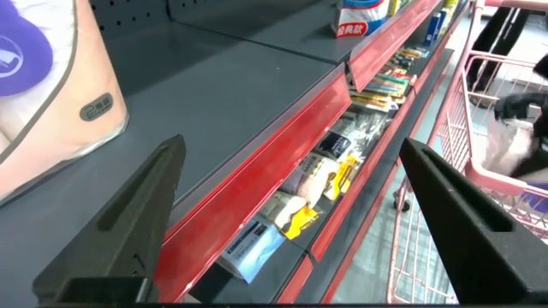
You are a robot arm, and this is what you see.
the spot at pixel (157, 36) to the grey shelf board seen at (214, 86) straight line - 0.18 m.
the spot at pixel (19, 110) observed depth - 0.16 m.
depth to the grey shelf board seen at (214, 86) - 0.28 m.
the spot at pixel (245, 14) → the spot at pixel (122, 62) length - 0.22 m.
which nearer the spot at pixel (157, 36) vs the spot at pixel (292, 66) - The spot at pixel (292, 66).
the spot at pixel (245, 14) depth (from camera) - 0.46 m.
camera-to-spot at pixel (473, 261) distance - 0.08 m.
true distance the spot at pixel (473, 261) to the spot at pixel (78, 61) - 0.23 m.
